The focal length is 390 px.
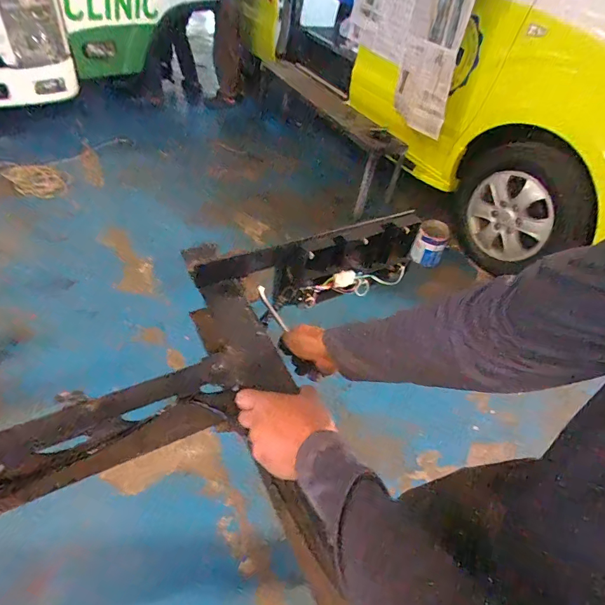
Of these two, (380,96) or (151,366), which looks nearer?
(151,366)

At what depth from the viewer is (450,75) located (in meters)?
1.91

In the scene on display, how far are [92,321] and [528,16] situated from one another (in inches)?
87.25

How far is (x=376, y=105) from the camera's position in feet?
8.37

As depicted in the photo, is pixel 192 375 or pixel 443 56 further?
pixel 443 56

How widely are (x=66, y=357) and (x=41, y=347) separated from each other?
98 millimetres

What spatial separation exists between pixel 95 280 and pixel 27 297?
0.33 metres

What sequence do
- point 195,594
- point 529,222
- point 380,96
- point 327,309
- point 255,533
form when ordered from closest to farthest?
point 327,309 < point 195,594 < point 255,533 < point 529,222 < point 380,96

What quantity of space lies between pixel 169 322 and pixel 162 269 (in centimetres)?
28.0

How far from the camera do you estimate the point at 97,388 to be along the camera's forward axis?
1684mm

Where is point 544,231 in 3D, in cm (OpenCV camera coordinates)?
(119.5, -35.0, 192.9)

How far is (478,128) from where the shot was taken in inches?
97.16

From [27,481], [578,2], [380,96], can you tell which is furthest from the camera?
[380,96]

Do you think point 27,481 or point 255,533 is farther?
point 255,533

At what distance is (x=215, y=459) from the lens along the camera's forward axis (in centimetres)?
137.7

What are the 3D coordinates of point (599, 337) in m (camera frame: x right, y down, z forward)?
(0.188, 0.022, 0.247)

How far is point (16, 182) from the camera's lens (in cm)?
232.4

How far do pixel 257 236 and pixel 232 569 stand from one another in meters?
1.58

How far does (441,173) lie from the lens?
248.4 centimetres

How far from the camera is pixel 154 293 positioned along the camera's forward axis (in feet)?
6.01

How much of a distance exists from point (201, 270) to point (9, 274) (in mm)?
1832

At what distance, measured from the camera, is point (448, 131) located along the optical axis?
7.494 ft

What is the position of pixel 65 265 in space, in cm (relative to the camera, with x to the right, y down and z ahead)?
(-119.7, -18.8, 197.5)
